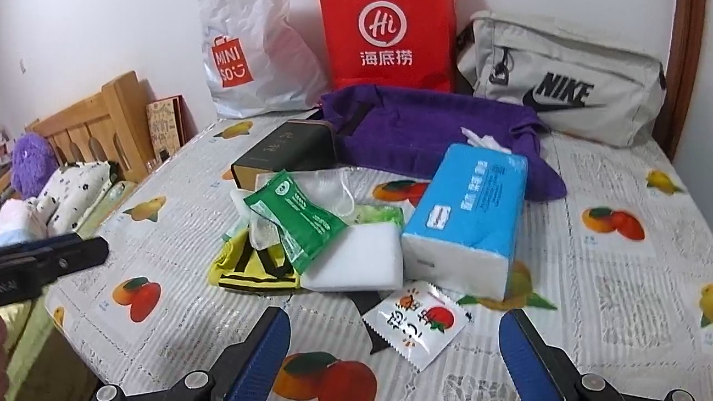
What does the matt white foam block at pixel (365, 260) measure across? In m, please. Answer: ~0.068 meters
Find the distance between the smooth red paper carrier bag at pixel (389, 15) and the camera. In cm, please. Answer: ~49.7 centimeters
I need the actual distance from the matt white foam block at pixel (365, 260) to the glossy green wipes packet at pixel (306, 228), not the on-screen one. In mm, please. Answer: ~58 millimeters
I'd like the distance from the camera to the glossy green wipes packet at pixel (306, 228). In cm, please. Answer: ~27.3 centimeters
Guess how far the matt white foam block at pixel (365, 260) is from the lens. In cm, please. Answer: ~25.5 centimeters
